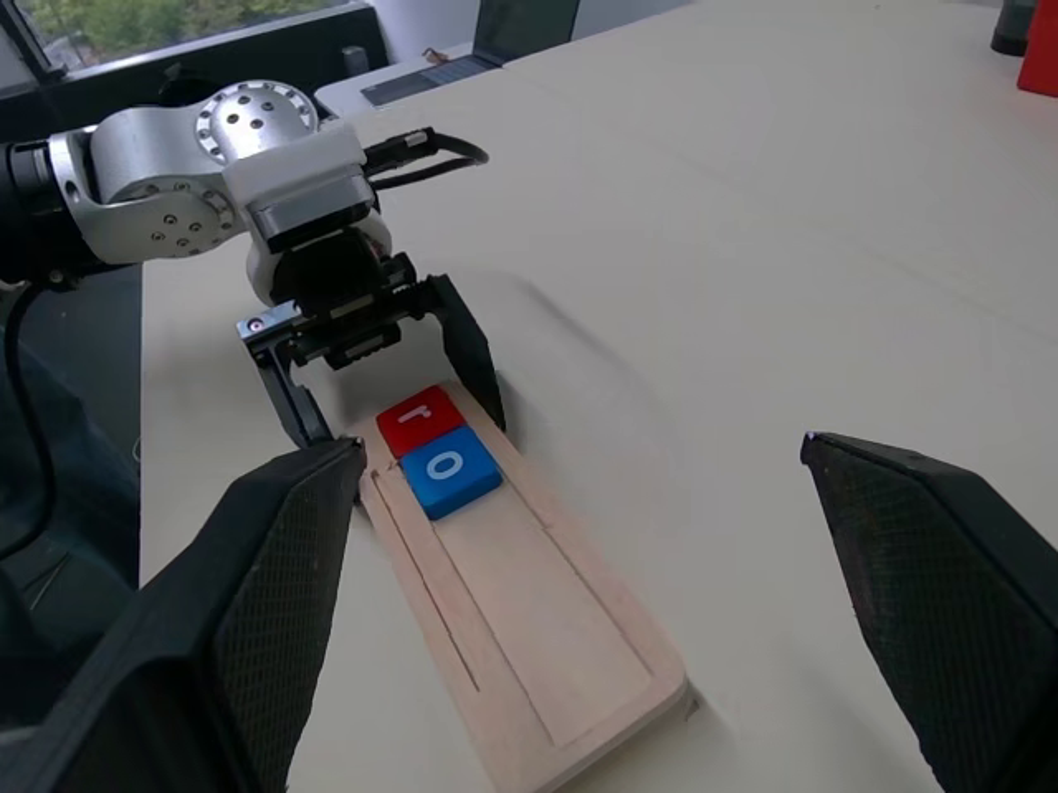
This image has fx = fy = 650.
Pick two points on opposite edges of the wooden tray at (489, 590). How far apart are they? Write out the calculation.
True span ≈ 6.2 cm
Edge pixels: (420, 624), (587, 543)
Span in the image = √((587 − 420)² + (624 − 543)²) = 186 px
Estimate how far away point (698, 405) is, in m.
0.28
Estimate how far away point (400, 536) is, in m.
0.24
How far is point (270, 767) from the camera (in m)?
0.07
